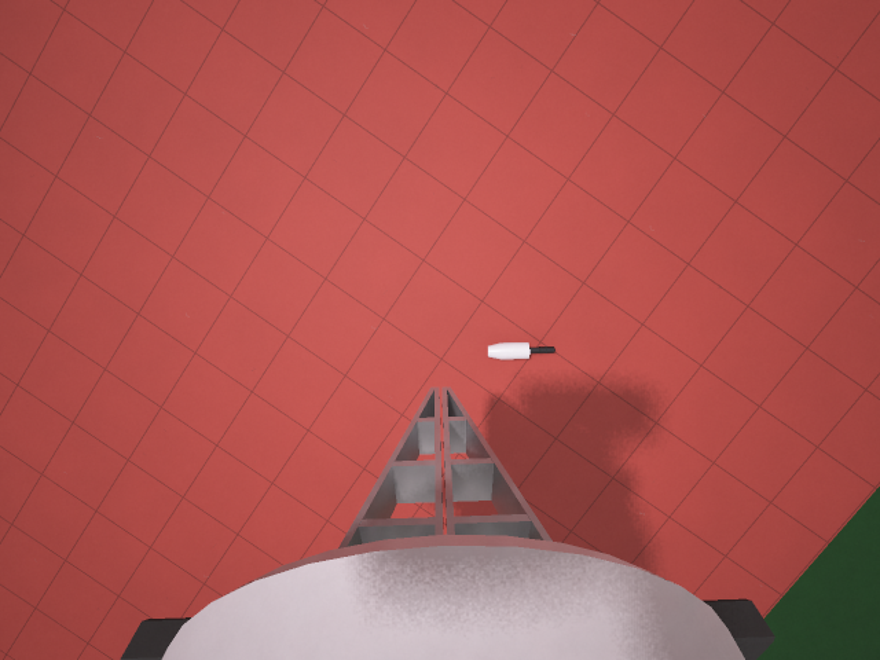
is it lined up with pixel x=381, y=77 within 4 cm or not
Return a boolean.

False

How far forward of the tool tip is pixel x=381, y=77, along the tool axis?

Roughly 14 cm.

sideways move needed to align with the plug?

4 cm right.

How far is pixel x=719, y=509 beyond where the jaws currently end, along the gripper axis?

Roughly 3 cm.

Fingertips to pixel x=120, y=519, what's the distance?

Roughly 23 cm.

State the lateral offset of pixel x=719, y=509 with respect to the gripper tips.

16 cm right.

Check the wrist cam and decide if the hand goes up or down to aim at pixel x=719, y=509.

Down.

What's the camera's distance to the plug?

Roughly 20 cm.

